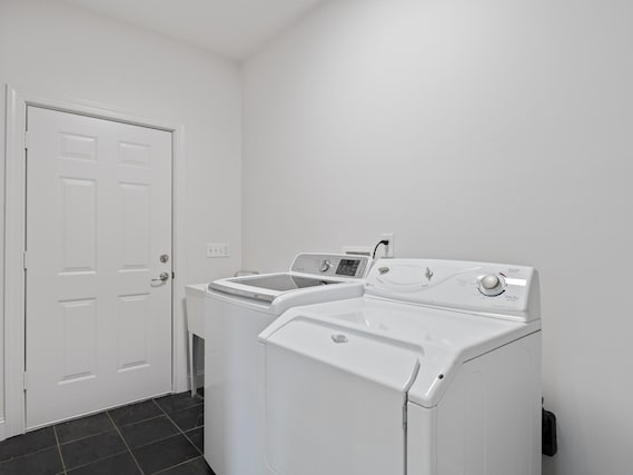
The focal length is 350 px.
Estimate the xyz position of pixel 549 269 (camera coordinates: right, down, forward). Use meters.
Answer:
(0.86, 0.12, 1.35)

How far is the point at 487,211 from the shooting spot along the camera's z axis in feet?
4.98

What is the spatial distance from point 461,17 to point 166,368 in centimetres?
282

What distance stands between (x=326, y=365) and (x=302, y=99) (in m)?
1.96

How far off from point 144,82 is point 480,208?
2386 millimetres

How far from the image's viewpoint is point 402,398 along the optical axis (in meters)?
0.80

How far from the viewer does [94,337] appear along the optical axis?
2.31 metres

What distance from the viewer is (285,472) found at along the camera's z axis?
1.08m

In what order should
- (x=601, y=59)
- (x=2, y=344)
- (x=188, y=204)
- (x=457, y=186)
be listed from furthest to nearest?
1. (x=188, y=204)
2. (x=2, y=344)
3. (x=457, y=186)
4. (x=601, y=59)

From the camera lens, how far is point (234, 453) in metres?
1.52

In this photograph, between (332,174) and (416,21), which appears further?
(332,174)

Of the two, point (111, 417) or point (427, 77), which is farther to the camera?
point (111, 417)

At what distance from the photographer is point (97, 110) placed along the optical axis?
2.30 meters

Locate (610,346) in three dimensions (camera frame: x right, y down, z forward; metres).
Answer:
(0.98, 0.37, 1.22)

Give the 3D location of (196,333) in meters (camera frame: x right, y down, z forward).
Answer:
(-0.86, 0.68, 2.50)

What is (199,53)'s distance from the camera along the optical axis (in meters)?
2.78

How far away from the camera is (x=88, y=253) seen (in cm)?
229

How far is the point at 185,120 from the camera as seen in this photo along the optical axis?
2.71 meters

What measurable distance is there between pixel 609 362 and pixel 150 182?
2700 mm

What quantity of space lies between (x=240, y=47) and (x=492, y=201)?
7.49 feet

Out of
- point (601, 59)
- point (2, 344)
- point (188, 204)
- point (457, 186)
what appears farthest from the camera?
point (188, 204)

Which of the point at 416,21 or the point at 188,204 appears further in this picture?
the point at 188,204

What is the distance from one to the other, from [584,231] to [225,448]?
5.53 ft
